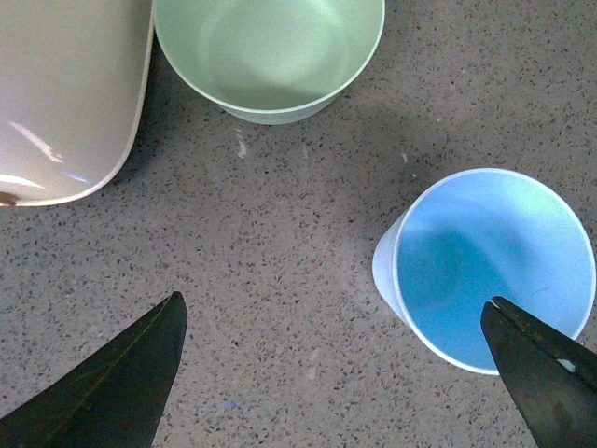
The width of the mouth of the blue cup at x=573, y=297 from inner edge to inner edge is 7.2 centimeters.
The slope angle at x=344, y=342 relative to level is 0°.
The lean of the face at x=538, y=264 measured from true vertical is 10°.
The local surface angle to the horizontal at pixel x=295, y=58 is 4°.
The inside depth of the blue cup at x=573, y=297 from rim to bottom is 8.1 centimeters.
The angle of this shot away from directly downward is 9°.
